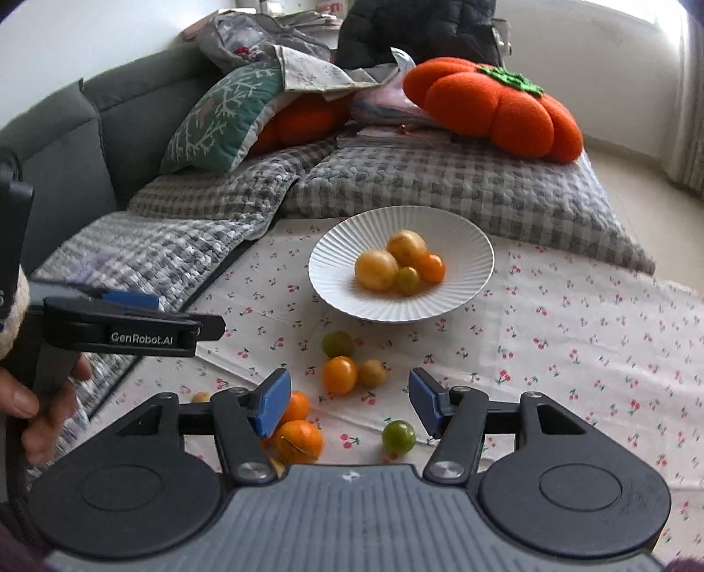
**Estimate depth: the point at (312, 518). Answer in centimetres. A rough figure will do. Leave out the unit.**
5

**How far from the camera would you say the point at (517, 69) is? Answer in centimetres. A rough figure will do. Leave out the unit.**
153

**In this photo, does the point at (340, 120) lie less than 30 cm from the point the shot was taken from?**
No

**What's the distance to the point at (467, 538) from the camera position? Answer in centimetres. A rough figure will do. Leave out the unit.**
4

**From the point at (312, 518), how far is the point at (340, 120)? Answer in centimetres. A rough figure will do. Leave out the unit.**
77

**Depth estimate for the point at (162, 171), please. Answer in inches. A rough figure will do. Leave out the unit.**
28

